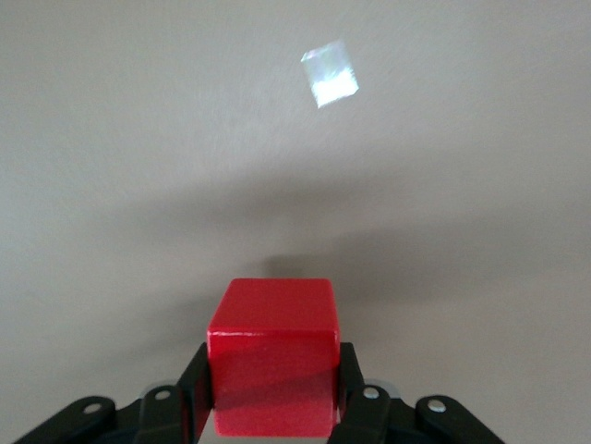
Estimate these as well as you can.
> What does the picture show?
A gripper is holding a red block over a plain pale surface, with a small shiny patch further away.
> depth from camera for the spot at (214, 320)
(in meters) Roughly is fine. Answer in a sentence.
It's roughly 0.14 metres from the lens.
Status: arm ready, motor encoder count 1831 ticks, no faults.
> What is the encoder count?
1831 ticks
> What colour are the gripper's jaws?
Black
